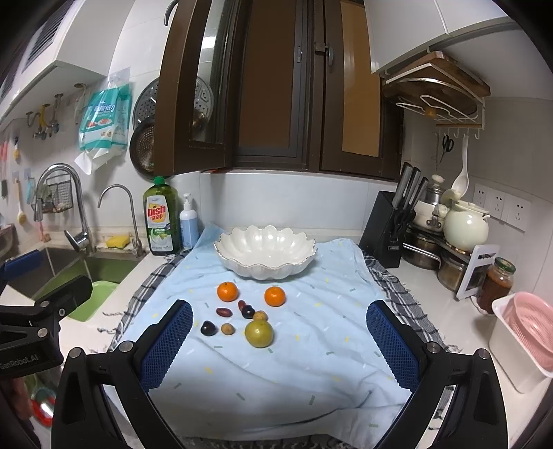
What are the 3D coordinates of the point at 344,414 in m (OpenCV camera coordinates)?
(0.086, 0.238, 0.203)

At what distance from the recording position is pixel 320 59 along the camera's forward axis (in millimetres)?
577

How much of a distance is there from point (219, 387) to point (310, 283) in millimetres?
340

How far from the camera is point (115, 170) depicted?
0.59 metres

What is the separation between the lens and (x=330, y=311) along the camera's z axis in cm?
42.2

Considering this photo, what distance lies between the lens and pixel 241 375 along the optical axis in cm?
26.4

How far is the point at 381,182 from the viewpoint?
725 mm

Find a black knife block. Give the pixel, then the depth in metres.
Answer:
(388, 236), 0.587 metres

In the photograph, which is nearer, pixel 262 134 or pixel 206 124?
pixel 206 124

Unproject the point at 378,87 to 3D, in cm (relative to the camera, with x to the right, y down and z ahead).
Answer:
(40.5, -61.4, 64.1)

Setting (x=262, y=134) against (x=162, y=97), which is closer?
(x=162, y=97)

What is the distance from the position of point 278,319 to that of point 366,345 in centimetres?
17.7

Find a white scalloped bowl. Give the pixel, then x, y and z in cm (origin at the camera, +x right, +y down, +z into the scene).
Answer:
(265, 251), at (-4.5, 4.4, 67.0)

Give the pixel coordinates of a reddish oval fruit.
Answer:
[224,312]

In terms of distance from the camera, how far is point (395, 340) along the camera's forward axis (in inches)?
2.90

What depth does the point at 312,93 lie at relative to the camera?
63.7cm

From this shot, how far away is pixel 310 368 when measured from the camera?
28.3 centimetres

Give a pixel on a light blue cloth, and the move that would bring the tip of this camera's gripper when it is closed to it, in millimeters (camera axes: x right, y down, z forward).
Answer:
(311, 363), offset (49, 161, 163)

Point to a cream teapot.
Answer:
[465,225]

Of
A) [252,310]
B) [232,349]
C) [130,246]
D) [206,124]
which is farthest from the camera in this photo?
[130,246]

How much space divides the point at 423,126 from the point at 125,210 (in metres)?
1.20

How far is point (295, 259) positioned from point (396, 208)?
331mm

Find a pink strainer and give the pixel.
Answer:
[532,332]
